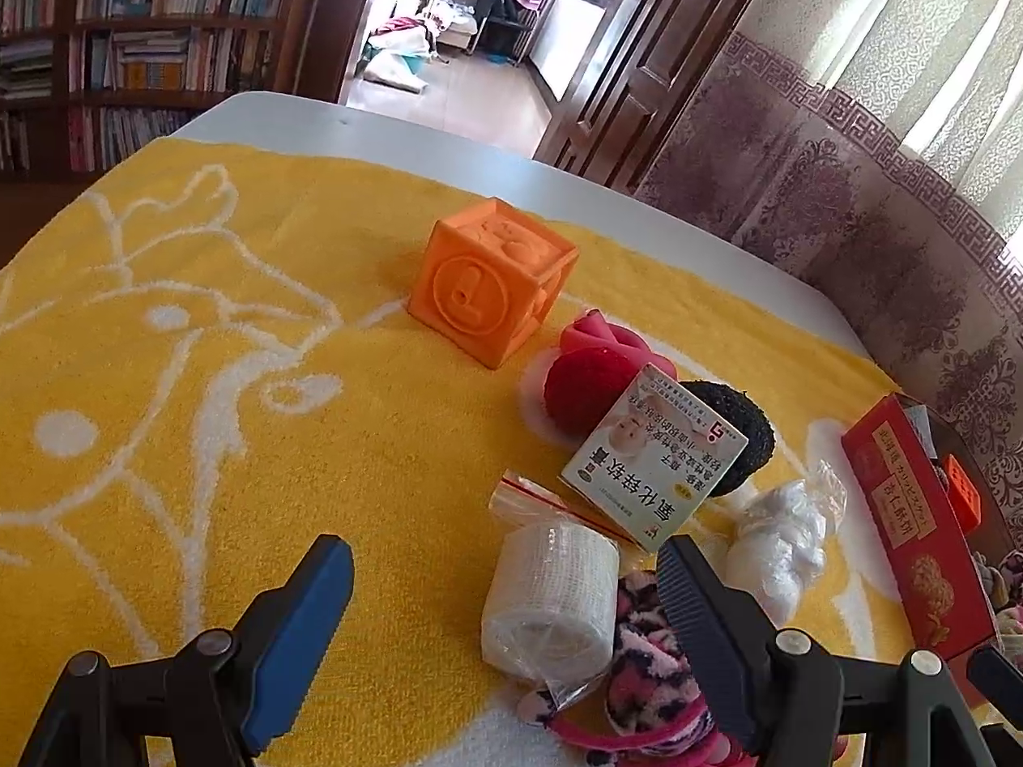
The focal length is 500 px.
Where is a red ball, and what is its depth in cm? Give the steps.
Location: (584, 381)
Edge pixels: (554, 421), (610, 349)
Size in pixels = √((610 - 554)² + (421 - 349)²) = 91 px
Physical size ≈ 3.9 cm
Depth = focal length · physical size / size in pixels = 500 · 3.9 / 91 = 21.4 cm
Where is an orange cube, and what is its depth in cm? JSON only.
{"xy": [494, 271], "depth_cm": 20.4}
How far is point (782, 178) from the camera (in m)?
0.514
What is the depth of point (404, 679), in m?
0.130
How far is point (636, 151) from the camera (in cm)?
102.7
